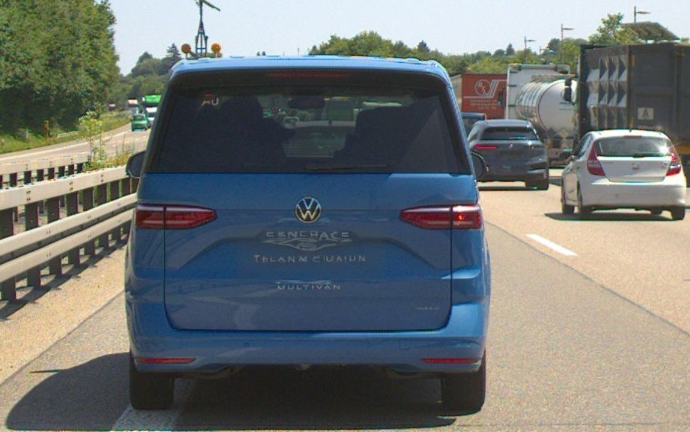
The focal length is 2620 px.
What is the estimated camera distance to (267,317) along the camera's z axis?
12.8 metres

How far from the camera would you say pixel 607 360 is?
1705 centimetres

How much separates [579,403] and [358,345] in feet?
6.84

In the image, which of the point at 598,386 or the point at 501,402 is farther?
the point at 598,386

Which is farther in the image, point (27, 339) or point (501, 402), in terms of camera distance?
point (27, 339)

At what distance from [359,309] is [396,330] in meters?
0.21

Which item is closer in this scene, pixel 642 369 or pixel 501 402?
pixel 501 402

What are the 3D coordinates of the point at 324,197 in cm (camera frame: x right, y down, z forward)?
(-10, -9, 1284)

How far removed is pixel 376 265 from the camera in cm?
1285

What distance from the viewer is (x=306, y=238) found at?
12.8 meters

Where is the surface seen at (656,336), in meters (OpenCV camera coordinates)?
(2.24, 0.86, 18.82)

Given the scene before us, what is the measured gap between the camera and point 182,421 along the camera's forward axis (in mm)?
13398

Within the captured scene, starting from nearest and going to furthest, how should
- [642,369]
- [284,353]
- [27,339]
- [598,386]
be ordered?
[284,353] < [598,386] < [642,369] < [27,339]

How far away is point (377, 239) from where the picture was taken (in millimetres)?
12808

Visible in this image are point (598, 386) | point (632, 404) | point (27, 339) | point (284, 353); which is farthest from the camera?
point (27, 339)

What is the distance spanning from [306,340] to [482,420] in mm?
1194

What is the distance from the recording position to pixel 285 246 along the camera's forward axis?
12.8m

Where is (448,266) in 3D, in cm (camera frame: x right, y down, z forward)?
(51, 25, 1287)

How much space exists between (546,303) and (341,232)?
31.3ft

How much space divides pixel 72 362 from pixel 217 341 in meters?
4.09

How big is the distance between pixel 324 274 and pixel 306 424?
3.06 feet

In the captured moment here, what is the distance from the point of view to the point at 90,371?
53.0ft

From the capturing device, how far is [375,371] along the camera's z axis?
1273 cm
